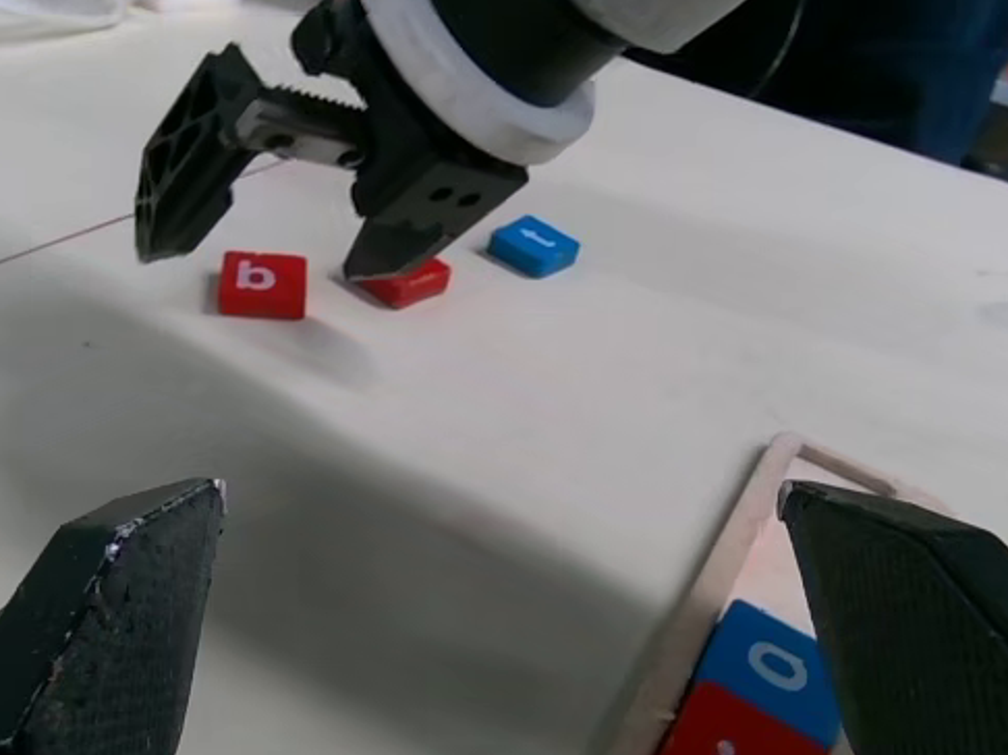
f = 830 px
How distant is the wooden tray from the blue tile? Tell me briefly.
17.6 cm

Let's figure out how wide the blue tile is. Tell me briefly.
About 3.5 cm across.

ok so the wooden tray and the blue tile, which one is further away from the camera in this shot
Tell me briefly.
Looks like the blue tile.

